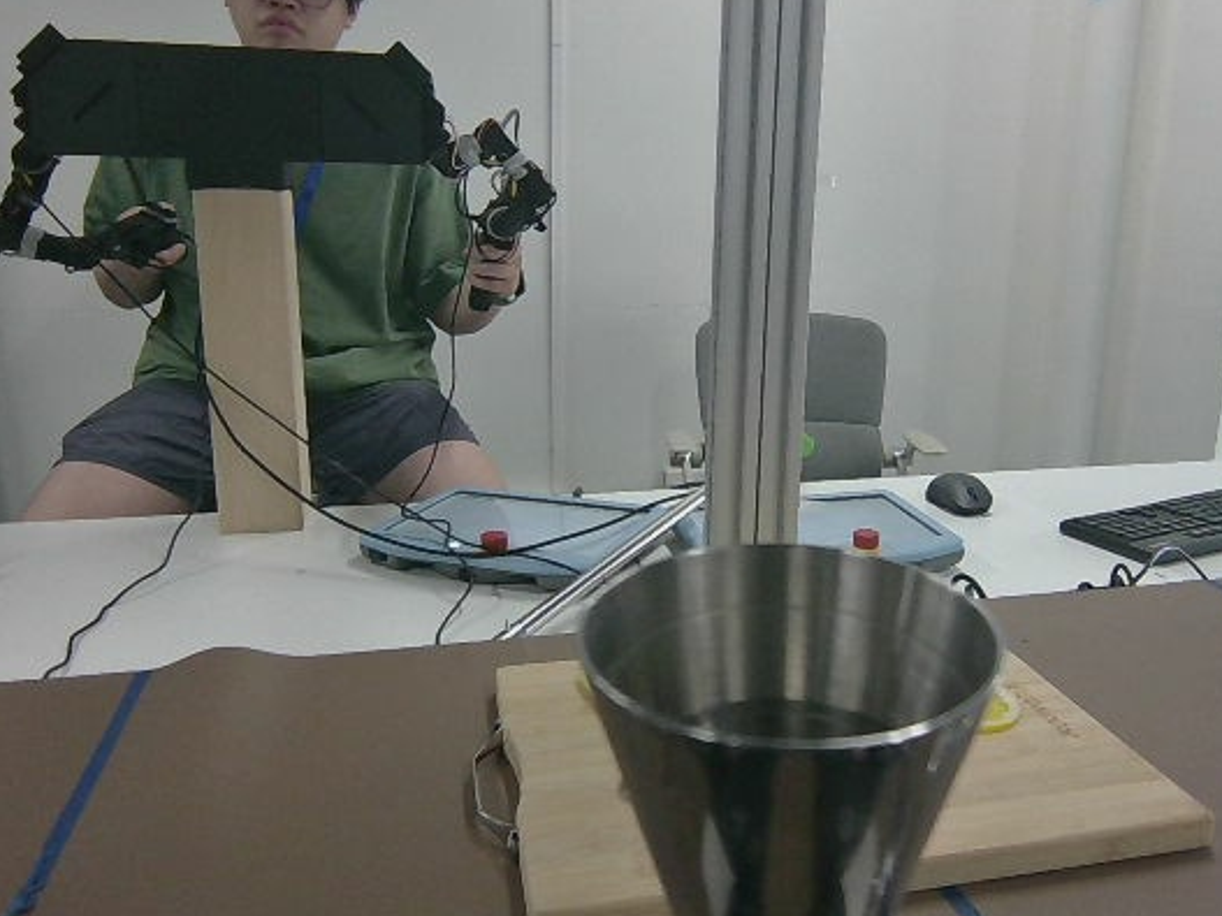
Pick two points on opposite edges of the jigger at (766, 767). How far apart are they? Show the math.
True size ~ 5.1 cm
Edge pixels: (620, 767), (956, 767)
Apparent size = 956 - 620 = 336 px
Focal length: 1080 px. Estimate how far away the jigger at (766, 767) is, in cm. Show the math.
Distance from the camera = focal length * true size / apparent size = 1080 * 5.1 / 336 = 16.4 cm
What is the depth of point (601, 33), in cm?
252.5
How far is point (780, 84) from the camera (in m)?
0.68
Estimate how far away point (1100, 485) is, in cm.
155.6
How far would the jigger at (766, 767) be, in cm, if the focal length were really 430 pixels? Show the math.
Distance from the camera = focal length * true size / apparent size = 430 * 5.1 / 336 = 6.5 cm
